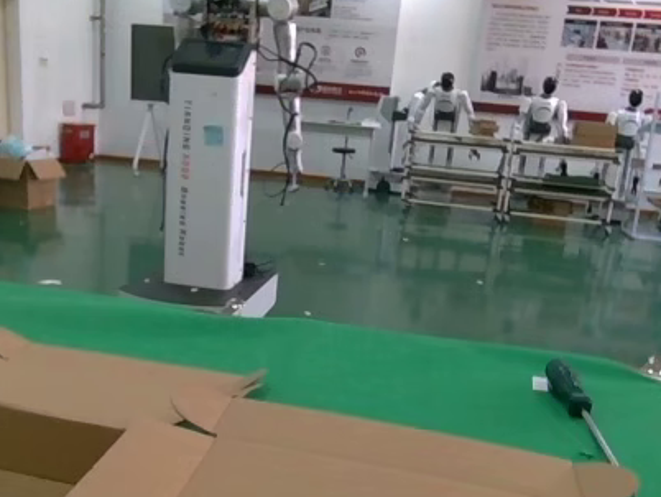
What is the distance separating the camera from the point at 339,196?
6.440 m

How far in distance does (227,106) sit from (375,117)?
435.9cm

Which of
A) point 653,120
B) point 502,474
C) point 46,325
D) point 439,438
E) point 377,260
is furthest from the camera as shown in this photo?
point 653,120

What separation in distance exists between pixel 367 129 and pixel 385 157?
0.338 meters

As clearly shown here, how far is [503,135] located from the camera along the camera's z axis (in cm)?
652.7

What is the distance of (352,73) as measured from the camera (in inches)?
262.41

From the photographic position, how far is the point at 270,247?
4458 mm

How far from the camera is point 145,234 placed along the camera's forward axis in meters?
4.610

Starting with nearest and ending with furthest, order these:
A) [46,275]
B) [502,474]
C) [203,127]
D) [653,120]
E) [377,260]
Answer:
[502,474], [203,127], [46,275], [377,260], [653,120]

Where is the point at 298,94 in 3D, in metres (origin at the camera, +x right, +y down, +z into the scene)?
(-0.137, -0.640, 2.762)

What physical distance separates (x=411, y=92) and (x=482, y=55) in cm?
75.7

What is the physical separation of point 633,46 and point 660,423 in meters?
6.535

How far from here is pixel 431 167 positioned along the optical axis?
638.5cm

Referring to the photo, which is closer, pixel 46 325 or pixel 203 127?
pixel 46 325

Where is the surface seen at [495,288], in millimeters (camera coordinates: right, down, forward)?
(1013, 252, 3984)

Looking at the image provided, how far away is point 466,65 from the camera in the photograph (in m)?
6.509

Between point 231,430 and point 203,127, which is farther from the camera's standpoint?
point 203,127

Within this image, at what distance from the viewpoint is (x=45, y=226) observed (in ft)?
15.016

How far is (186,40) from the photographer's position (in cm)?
263.3

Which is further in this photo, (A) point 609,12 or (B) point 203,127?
(A) point 609,12

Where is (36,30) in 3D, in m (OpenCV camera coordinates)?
(-2.843, -2.103, 6.303)

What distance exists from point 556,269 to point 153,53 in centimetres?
442.3

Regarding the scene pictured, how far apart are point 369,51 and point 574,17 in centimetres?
196.1
